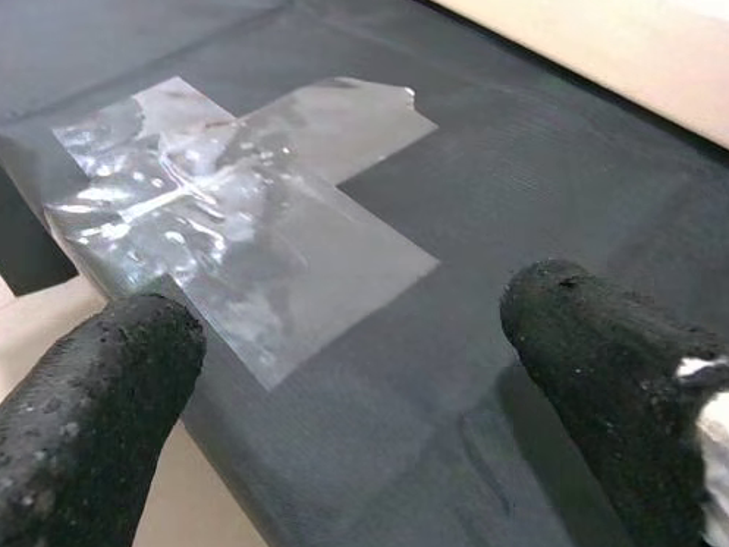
> Please report the distance between the lens and pixel (354,461).
Roughly 11.6 centimeters from the viewpoint.
> Would you say pixel (602,173) sits under 10 centimeters away from the camera?
Nope
> Which one's further back, pixel (125,2) or pixel (401,540)?
The more distant is pixel (125,2).
> the depth at pixel (543,5)?
About 20.5 centimeters.
> What's the z-distance of pixel (197,65) from the camera?
Looks like 22.8 centimeters.
> Pixel (126,537) is how far from the camera?
The camera is 6.9 centimeters from pixel (126,537).
> Kindly provide the distance between pixel (125,2) and pixel (602,173).
About 23.6 centimeters, straight-line.
